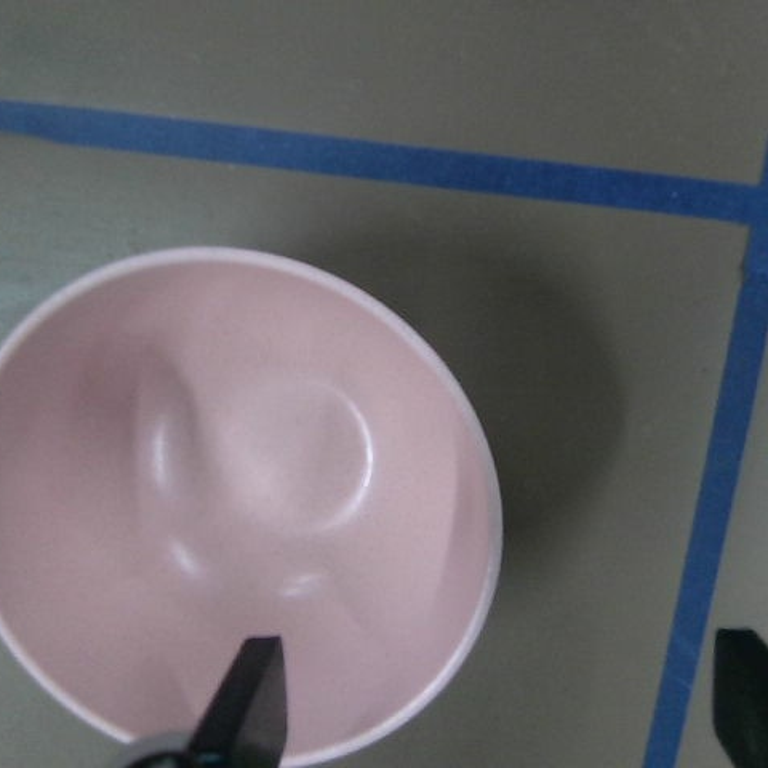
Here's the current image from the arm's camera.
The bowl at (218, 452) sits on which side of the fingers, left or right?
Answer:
Left
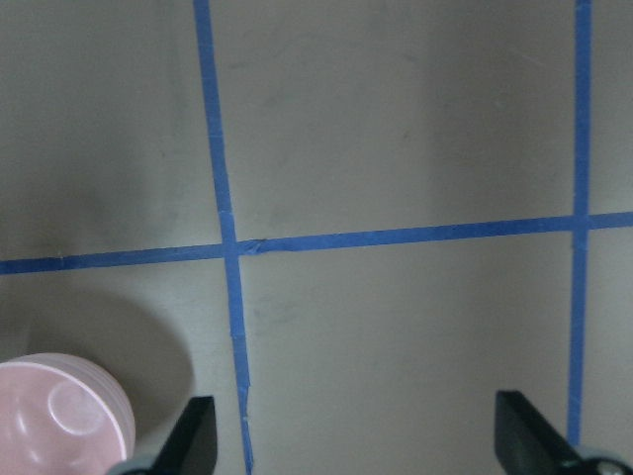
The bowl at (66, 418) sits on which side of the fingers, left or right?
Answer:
Left
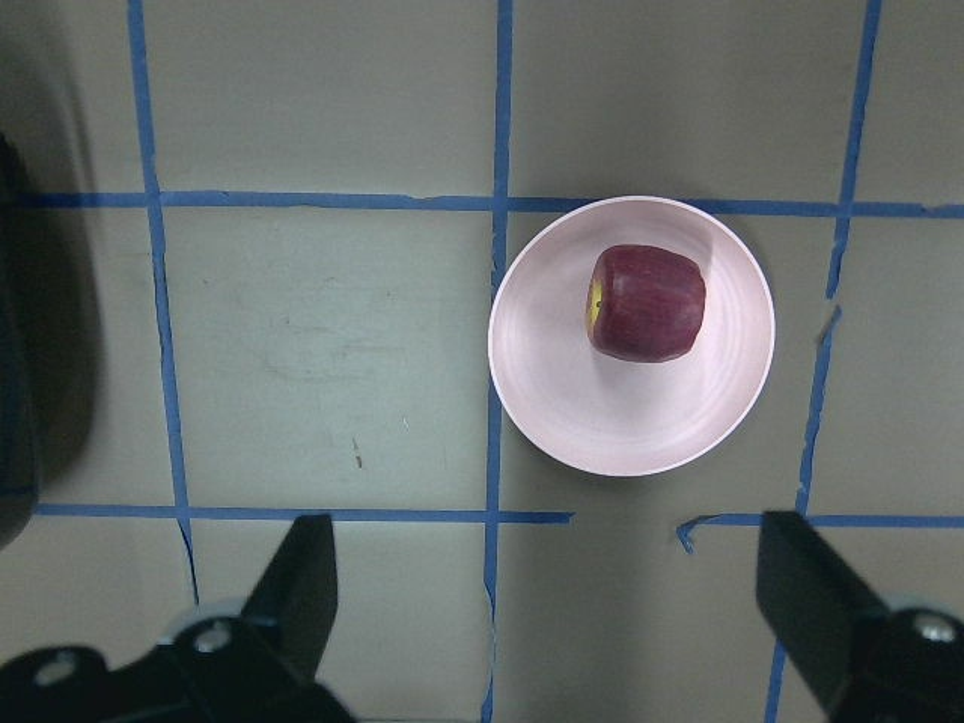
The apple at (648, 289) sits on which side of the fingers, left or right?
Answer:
Right
